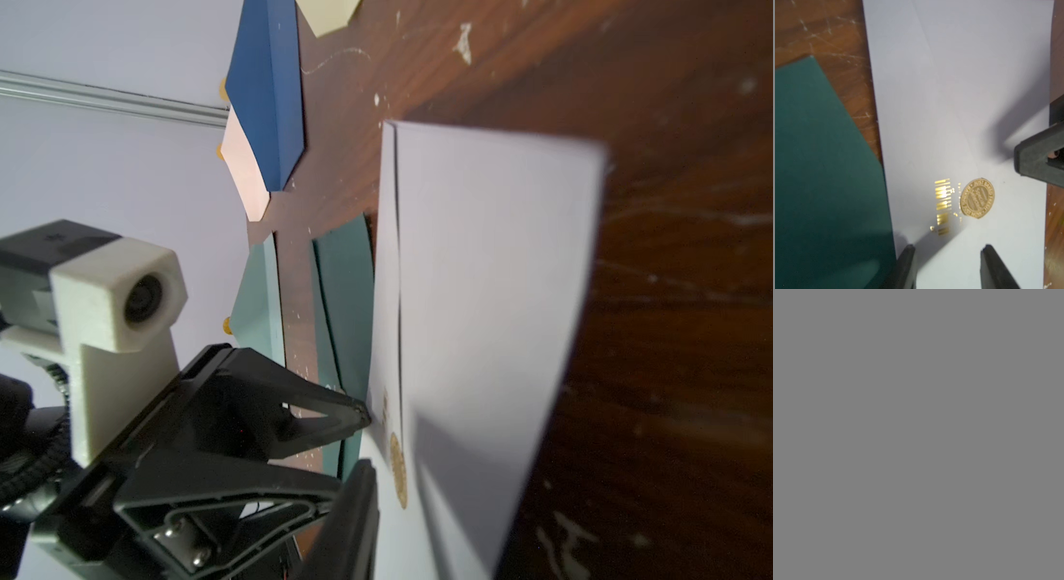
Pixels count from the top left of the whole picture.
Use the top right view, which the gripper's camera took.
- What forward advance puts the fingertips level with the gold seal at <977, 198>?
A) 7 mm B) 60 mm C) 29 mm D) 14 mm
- C
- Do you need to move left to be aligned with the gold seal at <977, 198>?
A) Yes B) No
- B
